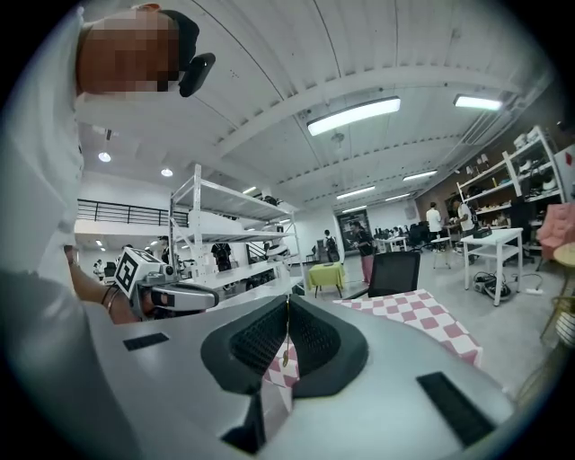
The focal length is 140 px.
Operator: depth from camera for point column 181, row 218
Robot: 615.4 centimeters.
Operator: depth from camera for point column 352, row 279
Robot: 331.8 centimeters.
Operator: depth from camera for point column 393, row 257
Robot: 102.7 centimeters.
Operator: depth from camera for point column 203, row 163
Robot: 181.2 centimeters.
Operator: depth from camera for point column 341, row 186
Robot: 430.6 centimeters.
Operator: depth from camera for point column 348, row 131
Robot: 193.4 centimeters.
